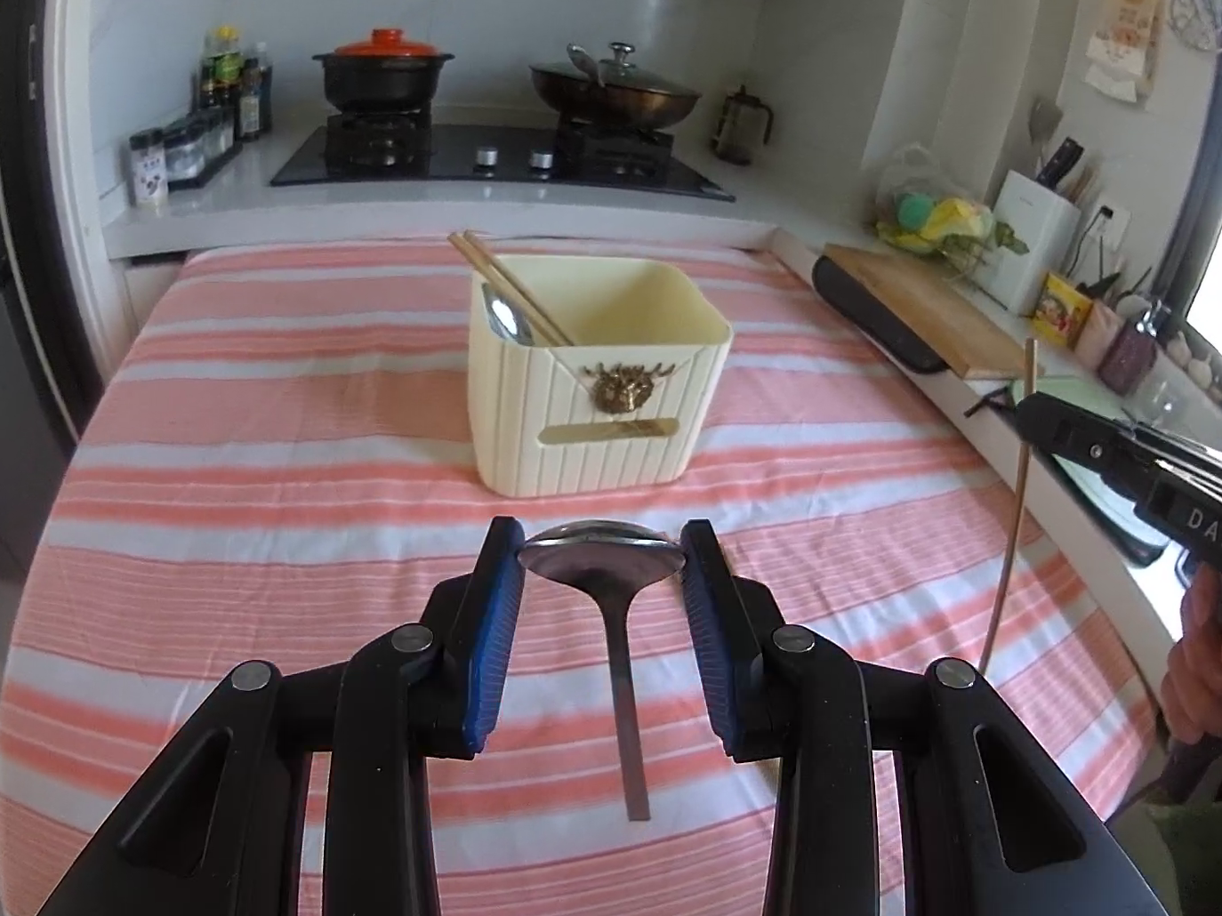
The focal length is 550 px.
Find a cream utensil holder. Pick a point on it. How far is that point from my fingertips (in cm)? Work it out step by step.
Where the fingertips would meet: at (597, 537), depth ≈ 13.1 cm
Cream utensil holder: at (610, 410), depth ≈ 34.8 cm
Ahead = object depth - fingertip depth = 34.8 - 13.1 = 21.7 cm
Right of the fingertips ≈ 0.8 cm
Down from the fingertips ≈ -2.5 cm
Total distance = sqrt(ahead^2 + right^2 + down^2) = sqrt(21.7^2 + 0.8^2 + (-2.5)^2) = 21.9 cm
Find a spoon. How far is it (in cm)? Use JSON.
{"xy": [605, 558], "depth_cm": 11.9}
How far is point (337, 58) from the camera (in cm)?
70.0
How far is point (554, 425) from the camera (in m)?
0.350
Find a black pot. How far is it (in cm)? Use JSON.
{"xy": [363, 84], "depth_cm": 73.5}
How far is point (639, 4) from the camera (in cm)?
105.0
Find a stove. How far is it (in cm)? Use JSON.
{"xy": [358, 148], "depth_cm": 78.2}
